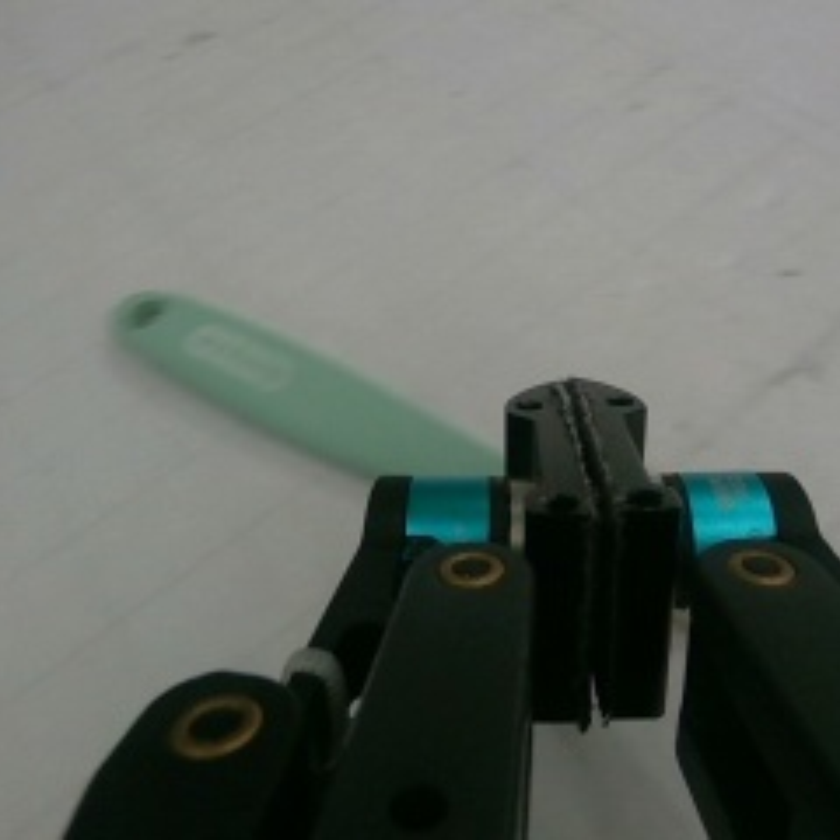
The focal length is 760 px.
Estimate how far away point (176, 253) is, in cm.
16.4
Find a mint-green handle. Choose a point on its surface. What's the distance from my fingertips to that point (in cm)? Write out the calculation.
Where the fingertips would meet: pixel (549, 463), depth ≈ 11.2 cm
Mint-green handle: pixel (295, 393), depth ≈ 14.1 cm
Ahead = object depth - fingertip depth = 14.1 - 11.2 = 2.9 cm
Right of the fingertips ≈ -4.5 cm
Down from the fingertips ≈ -1.1 cm
Distance = √(ahead² + right² + down²) = √(2.9² + (-4.5)² + (-1.1)²) = 5.5 cm
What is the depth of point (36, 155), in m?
0.187
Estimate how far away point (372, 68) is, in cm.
19.3
